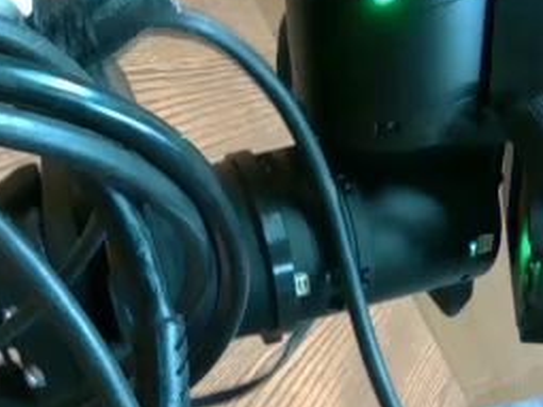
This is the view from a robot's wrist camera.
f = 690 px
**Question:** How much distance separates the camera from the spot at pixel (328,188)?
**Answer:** 7.9 in.

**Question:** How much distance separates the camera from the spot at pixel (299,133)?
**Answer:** 7.7 in.

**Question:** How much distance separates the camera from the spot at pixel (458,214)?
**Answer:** 8.4 in.

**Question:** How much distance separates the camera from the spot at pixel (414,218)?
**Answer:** 8.3 in.

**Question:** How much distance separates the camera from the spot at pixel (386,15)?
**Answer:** 7.0 in.

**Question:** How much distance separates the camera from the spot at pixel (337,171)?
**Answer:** 8.2 in.

